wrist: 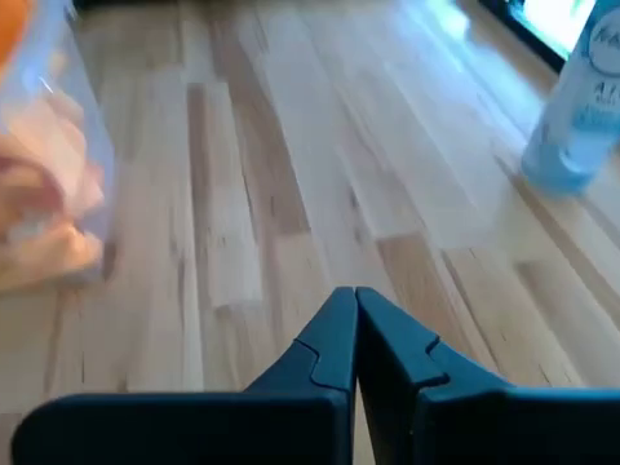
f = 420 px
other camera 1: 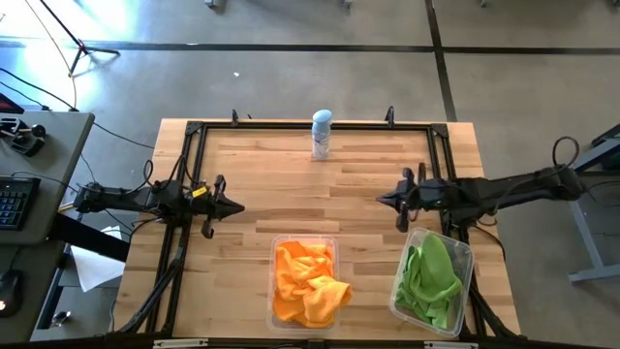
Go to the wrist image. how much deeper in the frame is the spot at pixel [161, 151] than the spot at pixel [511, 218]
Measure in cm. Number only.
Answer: 5.7
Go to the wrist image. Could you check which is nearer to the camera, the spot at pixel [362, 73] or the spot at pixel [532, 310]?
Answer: spot at pixel [532, 310]
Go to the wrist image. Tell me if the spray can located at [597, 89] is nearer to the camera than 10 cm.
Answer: no
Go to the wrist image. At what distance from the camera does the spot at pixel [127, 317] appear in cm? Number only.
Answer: 27.9
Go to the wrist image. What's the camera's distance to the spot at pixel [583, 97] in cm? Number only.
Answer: 28.1
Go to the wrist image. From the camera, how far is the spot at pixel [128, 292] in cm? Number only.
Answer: 29.1
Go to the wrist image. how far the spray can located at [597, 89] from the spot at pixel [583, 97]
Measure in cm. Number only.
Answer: 1.1
